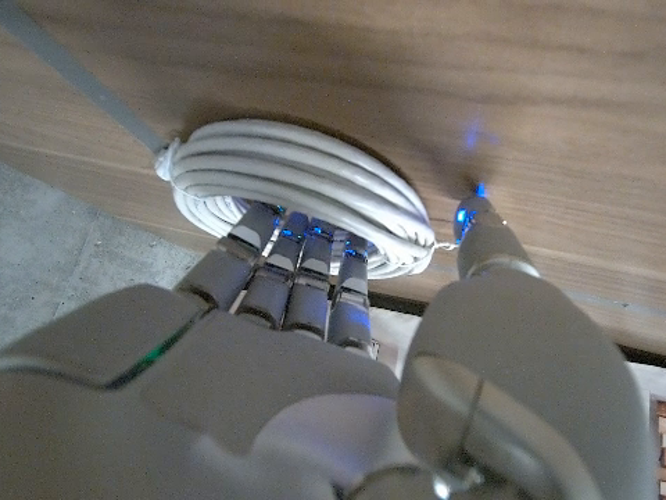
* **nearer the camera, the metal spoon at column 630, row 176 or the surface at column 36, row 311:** Not in the image
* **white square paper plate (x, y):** Not in the image
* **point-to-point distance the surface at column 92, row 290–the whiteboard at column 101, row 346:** Not visible
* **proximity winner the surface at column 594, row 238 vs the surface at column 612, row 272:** The surface at column 594, row 238
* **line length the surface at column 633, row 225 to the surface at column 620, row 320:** 22.9 centimeters
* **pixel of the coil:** column 294, row 177
